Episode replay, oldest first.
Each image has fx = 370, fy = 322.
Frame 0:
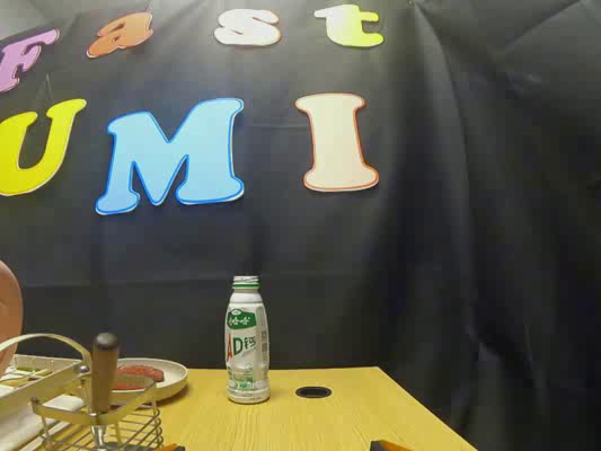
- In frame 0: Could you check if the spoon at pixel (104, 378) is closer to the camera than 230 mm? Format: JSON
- {"estimate": true}
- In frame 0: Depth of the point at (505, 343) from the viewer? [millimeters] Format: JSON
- {"estimate_mm": 640}
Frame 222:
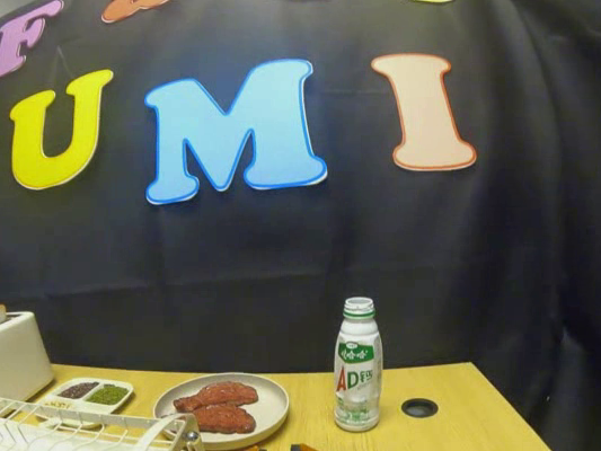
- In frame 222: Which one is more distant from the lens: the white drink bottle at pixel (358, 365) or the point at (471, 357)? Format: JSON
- {"estimate": "point at (471, 357)"}
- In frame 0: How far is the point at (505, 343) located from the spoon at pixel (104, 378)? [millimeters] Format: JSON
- {"estimate_mm": 736}
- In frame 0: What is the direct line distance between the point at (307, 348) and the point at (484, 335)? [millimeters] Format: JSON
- {"estimate_mm": 398}
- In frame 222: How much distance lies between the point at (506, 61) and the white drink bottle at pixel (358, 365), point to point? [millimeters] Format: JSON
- {"estimate_mm": 801}
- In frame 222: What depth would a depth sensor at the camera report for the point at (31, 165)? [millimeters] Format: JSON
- {"estimate_mm": 678}
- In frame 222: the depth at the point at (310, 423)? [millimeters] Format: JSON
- {"estimate_mm": 439}
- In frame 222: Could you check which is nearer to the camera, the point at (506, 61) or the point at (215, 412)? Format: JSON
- {"estimate": "point at (215, 412)"}
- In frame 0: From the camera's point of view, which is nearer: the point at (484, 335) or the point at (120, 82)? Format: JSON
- {"estimate": "point at (484, 335)"}
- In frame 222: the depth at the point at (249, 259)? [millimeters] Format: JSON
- {"estimate_mm": 657}
